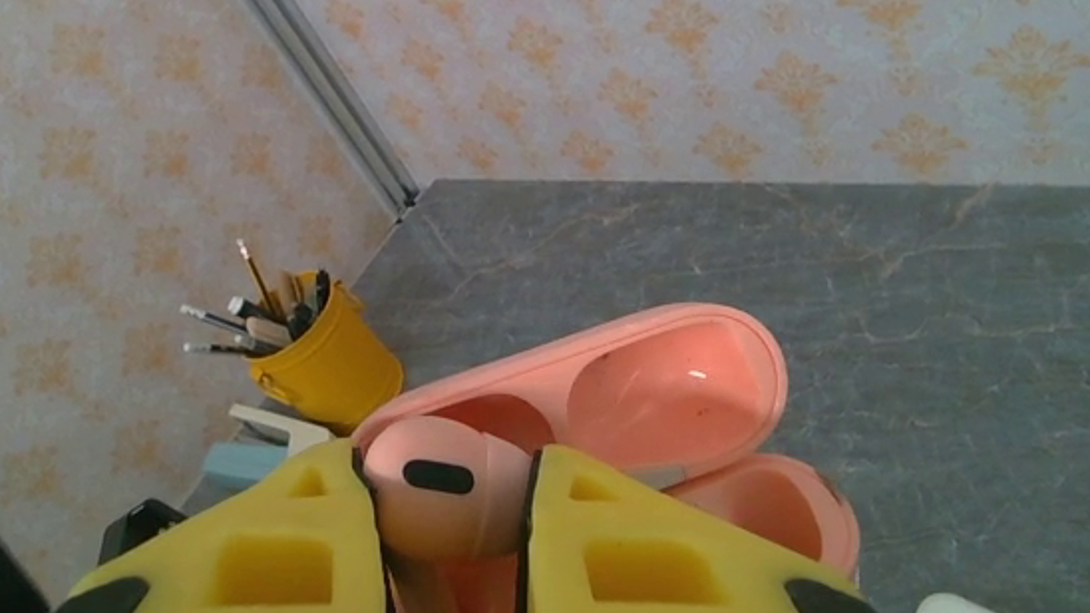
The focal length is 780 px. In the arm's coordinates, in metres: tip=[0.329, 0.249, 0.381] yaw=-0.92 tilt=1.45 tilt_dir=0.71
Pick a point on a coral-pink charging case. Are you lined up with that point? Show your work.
Coral-pink charging case: pixel (677, 399)
Where the gripper would land, going straight down: (466, 493)
Error right in the picture ≈ 0.025 m
Error up in the picture ≈ 0.015 m
Picture right, in the arm's axes = (cos(yaw), sin(yaw)) = (cos(-0.92), sin(-0.92)) = (0.606, -0.796)
Picture up, in the arm's axes = (-sin(yaw), cos(yaw)) = (0.796, 0.606)
Move = error right * picture right + error up * picture up = 0.025 * (0.606, -0.796) + 0.015 * (0.796, 0.606) = (0.027, -0.011) m
New position = tip + move = (0.329, 0.249) + (0.027, -0.011) = (0.356, 0.238) m
Length of the move = sqrt(0.027^2 + (-0.011)^2) = 0.029 m
Lined up (within 0.02 m)? 0.029 >= 0.02, so no
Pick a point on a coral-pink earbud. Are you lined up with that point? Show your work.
Coral-pink earbud: pixel (446, 502)
Where the gripper would land, going straight down: (466, 493)
Error right in the picture ≈ 0.003 m
Error up in the picture ≈ -0.008 m
Picture right, in the arm's axes = (cos(yaw), sin(yaw)) = (cos(-0.92), sin(-0.92)) = (0.606, -0.796)
Picture up, in the arm's axes = (-sin(yaw), cos(yaw)) = (0.796, 0.606)
Move = error right * picture right + error up * picture up = 0.003 * (0.606, -0.796) + (-0.008) * (0.796, 0.606) = (-0.005, -0.007) m
New position = tip + move = (0.329, 0.249) + (-0.005, -0.007) = (0.324, 0.242) m
Length of the move = sqrt((-0.005)^2 + (-0.007)^2) = 0.009 m
Lined up (within 0.02 m)? 0.009 < 0.02, so yes
